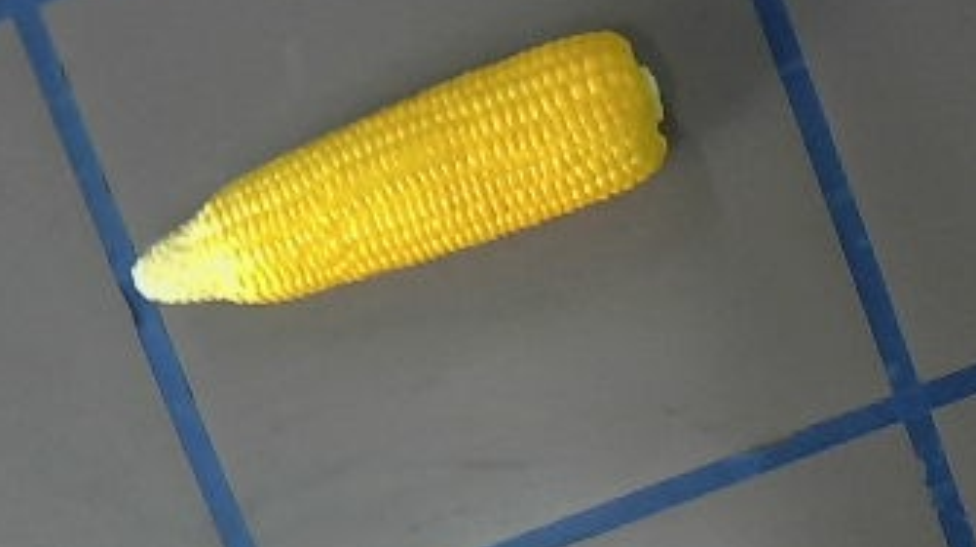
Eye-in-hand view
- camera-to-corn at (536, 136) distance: 16.5 inches
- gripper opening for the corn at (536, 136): 1.9 inches
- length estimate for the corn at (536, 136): 7.2 inches
